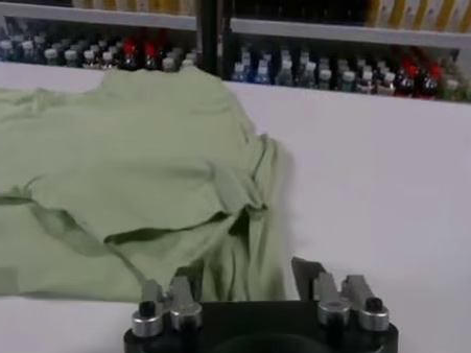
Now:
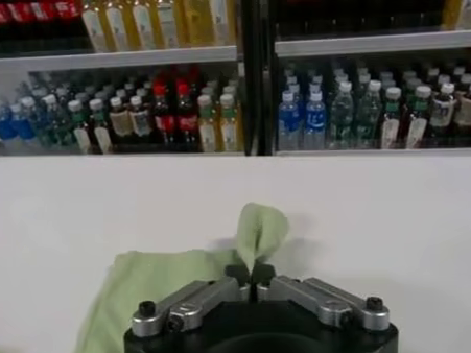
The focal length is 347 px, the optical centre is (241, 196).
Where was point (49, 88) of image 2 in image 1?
[26, 35]
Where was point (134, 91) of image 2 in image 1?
[106, 48]
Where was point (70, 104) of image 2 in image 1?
[46, 52]
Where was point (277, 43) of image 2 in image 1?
[232, 19]
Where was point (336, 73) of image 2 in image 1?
[282, 53]
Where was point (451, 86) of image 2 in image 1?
[370, 74]
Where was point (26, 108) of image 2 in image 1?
[4, 50]
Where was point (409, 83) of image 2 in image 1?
[340, 68]
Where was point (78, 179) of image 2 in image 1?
[64, 78]
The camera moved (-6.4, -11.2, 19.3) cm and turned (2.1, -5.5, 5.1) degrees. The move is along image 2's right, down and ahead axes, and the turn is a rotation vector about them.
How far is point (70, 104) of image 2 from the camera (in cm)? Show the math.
In image 1: (46, 52)
Lens distortion: small
With the camera's turn undone = (46, 52) rotated by (-2.1, 5.5, -5.1) degrees = (79, 88)
Disparity in y = 88 − 104 = -16 px
Pixels from centre = 88 − 196 = -108 px
Depth = (focal length × move down − pixels from centre × move ahead) / disparity = (347 × (-11.2) − (-108) × 19.3) / (-16) = (-3886.4 − (-2084.4)) / (-16) = -1802 / (-16) = 112.6 cm
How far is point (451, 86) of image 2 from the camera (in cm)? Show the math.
In image 1: (370, 74)
Lens distortion: small
With the camera's turn undone = (370, 74) rotated by (-2.1, 5.5, -5.1) degrees = (396, 71)
Disparity in x = 396 − 451 = -55 px
Pixels from centre = 396 − 241 = 155 px
Depth = (focal length × move right − pixels from centre × move ahead) / disparity = (347 × (-6.4) − 155 × 19.3) / (-55) = (-2220.8 − 2991.5) / (-55) = -5212.3 / (-55) = 94.8 cm
